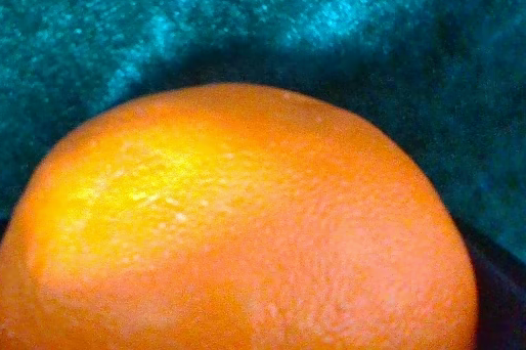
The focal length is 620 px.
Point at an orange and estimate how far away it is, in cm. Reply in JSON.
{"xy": [229, 216], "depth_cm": 7.8}
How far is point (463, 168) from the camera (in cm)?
12.8
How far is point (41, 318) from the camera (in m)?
0.078
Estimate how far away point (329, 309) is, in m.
0.074
